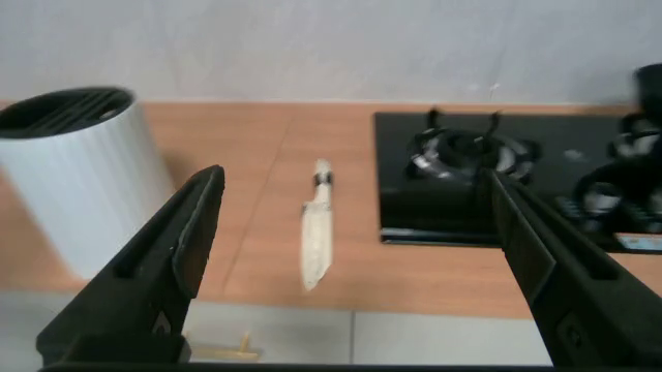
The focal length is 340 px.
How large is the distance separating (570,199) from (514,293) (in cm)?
22.3

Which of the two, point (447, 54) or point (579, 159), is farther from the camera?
point (447, 54)

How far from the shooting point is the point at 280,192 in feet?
1.820

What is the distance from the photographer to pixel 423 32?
77.4cm

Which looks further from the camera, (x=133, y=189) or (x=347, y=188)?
(x=347, y=188)

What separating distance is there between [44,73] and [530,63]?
1.249 metres

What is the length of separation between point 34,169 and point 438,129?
2.040ft

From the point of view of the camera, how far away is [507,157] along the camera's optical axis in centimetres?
61.1

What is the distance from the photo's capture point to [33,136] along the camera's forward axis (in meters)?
0.322

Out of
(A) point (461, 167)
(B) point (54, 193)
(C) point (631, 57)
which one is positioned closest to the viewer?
(B) point (54, 193)

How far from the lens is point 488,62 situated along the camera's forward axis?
808 millimetres

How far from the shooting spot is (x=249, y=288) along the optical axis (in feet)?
1.385

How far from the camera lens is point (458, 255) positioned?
17.76 inches

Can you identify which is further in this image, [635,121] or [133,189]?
[635,121]

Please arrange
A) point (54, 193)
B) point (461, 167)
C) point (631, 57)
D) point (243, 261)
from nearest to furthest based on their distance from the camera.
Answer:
point (54, 193)
point (243, 261)
point (461, 167)
point (631, 57)

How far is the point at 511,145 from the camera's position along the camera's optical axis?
2.086 feet

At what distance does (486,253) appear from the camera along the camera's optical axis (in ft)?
1.486

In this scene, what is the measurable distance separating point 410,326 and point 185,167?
1.503ft

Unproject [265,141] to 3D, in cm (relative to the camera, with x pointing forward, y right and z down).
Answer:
(67.7, -12.8, -8.8)

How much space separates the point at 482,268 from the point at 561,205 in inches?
7.47

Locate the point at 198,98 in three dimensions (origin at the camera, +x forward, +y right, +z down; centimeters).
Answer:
(83.3, -32.5, -21.4)

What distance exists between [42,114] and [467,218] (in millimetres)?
557

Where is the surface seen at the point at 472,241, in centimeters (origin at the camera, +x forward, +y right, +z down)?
(46.8, 19.8, 7.8)
